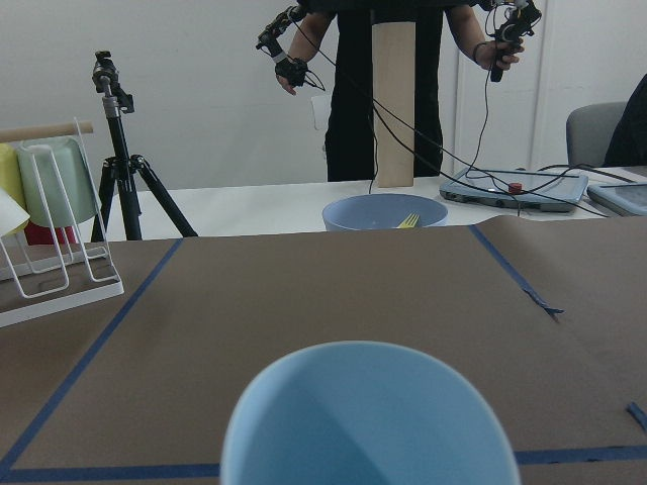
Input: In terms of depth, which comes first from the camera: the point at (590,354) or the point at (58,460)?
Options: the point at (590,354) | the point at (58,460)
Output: the point at (58,460)
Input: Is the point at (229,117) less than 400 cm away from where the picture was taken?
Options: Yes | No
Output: Yes
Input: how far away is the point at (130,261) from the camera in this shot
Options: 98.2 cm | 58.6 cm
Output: 58.6 cm
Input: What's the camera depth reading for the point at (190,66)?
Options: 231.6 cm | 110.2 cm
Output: 231.6 cm
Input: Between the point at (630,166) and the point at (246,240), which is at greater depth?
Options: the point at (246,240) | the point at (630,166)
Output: the point at (630,166)
